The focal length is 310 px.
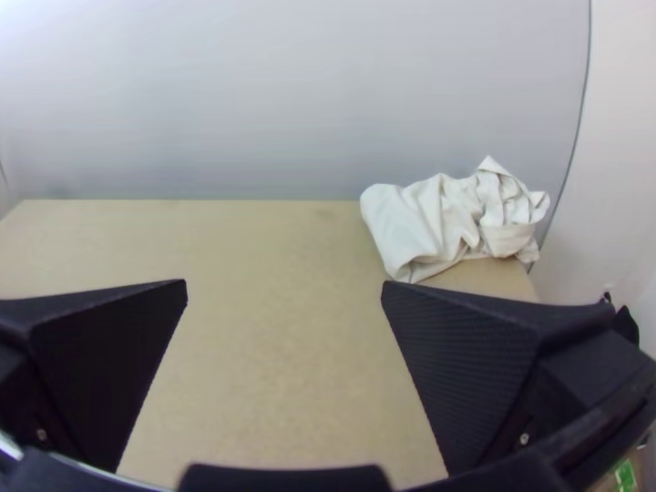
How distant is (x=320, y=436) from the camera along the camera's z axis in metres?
0.25

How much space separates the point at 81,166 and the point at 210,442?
831mm

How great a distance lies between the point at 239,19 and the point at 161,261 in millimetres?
458

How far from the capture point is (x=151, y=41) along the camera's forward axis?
467 mm

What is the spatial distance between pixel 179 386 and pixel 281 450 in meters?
0.13

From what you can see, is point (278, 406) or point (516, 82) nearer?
point (278, 406)

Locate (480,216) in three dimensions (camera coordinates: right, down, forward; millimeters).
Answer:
(229, -38, 426)

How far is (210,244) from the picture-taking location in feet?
1.52

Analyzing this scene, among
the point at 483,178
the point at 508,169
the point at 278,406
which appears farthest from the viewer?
the point at 508,169

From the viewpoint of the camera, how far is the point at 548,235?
2.401ft

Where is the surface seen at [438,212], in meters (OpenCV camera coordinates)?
(0.155, -0.043, 0.416)

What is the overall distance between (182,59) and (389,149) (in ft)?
1.53

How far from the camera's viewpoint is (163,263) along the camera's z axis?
0.43 metres

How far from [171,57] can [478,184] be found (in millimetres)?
627

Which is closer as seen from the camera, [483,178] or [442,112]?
[483,178]

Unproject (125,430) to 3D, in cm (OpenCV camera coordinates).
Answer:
(-5.0, 5.1, 5.9)

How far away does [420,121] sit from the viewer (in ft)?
1.86

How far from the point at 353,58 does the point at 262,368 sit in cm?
52.2

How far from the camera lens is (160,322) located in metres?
0.08

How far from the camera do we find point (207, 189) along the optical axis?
694 mm

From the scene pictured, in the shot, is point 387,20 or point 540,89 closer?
point 387,20

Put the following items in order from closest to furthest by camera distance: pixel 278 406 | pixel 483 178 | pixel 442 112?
pixel 278 406 → pixel 483 178 → pixel 442 112

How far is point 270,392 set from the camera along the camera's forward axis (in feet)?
0.95
